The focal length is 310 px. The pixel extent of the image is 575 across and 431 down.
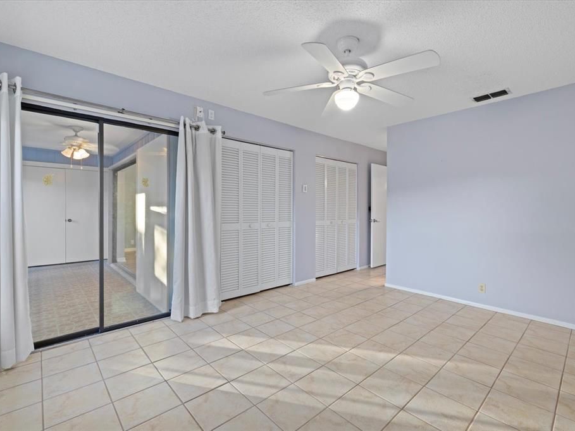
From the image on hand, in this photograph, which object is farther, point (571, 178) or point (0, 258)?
point (571, 178)

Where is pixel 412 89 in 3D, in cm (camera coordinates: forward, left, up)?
(321, -133, 133)

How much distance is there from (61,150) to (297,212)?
3026 millimetres

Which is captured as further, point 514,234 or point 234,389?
point 514,234

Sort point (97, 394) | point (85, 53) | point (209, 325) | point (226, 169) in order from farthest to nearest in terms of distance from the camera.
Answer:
point (226, 169) → point (209, 325) → point (85, 53) → point (97, 394)

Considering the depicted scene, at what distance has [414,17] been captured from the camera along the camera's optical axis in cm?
210

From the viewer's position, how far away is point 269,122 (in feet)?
14.1

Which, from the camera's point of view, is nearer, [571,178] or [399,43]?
[399,43]

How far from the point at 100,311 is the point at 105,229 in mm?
809

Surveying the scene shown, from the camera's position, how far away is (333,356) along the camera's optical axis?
253cm

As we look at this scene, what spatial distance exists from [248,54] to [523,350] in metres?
3.48

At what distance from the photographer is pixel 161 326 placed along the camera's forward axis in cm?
317

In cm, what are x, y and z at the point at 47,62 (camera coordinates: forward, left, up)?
(267, 204, 130)

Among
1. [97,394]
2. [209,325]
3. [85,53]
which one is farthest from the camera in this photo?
[209,325]

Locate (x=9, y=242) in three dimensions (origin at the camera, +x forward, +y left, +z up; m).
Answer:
(2.42, 2.13, -0.21)

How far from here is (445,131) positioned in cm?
400

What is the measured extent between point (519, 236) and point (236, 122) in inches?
142

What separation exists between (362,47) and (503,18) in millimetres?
967

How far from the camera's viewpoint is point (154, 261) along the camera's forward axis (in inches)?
149

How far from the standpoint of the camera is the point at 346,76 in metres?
2.44

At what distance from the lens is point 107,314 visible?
320cm

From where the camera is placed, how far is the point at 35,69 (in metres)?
2.62

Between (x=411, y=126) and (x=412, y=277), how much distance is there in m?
2.17
